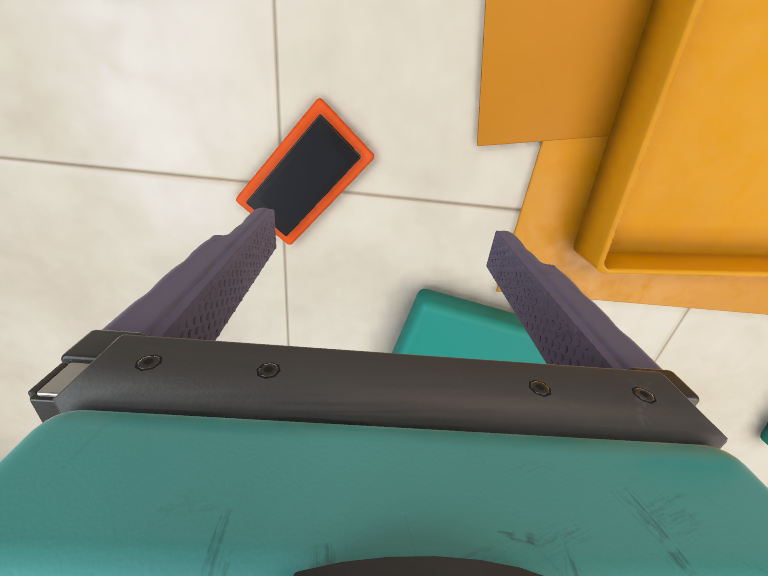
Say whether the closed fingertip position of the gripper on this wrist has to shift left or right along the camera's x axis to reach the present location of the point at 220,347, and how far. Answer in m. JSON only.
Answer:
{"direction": "left", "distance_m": 0.037}

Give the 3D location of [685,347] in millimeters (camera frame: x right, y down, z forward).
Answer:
(486, 96, 555)

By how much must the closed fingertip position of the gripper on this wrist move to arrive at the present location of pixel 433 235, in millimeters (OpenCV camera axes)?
(65, -40, 249)

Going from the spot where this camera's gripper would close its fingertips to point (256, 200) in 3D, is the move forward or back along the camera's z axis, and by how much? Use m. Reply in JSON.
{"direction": "forward", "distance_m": 0.207}

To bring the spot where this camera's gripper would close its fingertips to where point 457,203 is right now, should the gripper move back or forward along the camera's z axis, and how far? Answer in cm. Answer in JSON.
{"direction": "forward", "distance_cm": 22.8}

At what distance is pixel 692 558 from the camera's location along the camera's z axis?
4.8 centimetres

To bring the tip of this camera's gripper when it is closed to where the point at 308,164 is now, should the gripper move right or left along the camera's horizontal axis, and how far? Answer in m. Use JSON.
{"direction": "left", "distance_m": 0.087}

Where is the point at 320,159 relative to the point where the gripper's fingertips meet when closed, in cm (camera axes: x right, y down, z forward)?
(-7.3, -11.7, 18.5)

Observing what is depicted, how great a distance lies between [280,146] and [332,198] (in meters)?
0.080

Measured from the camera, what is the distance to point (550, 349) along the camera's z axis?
0.446 feet

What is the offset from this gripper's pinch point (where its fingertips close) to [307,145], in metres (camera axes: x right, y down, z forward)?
(-0.086, -0.129, 0.177)

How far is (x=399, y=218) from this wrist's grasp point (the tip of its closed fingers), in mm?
245

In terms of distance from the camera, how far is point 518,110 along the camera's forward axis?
37.8cm

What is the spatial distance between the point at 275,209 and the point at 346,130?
12.6 cm

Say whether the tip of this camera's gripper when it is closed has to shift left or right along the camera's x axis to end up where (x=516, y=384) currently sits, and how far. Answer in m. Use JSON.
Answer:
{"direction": "right", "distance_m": 0.028}

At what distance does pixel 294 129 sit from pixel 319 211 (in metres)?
0.095

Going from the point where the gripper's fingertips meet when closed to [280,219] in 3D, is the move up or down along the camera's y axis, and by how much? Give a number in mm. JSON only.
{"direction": "up", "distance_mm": 55}

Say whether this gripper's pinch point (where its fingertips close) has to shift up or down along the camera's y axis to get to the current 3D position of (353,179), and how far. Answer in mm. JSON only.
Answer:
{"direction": "up", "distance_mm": 100}

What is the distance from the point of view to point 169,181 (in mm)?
417

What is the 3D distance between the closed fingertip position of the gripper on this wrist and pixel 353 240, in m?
0.257
